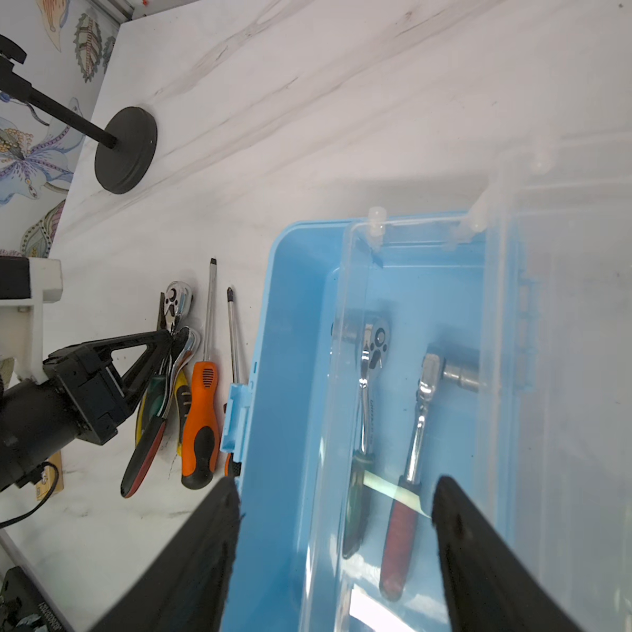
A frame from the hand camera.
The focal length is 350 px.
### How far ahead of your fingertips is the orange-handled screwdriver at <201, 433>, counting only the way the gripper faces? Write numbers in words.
Sixteen centimetres.

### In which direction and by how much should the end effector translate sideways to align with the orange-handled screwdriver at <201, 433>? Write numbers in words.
Left: eleven centimetres.

